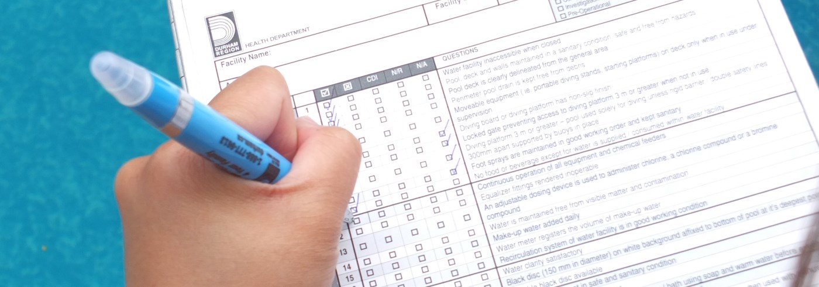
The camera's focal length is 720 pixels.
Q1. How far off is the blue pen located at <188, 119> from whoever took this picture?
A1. about 0.165 m

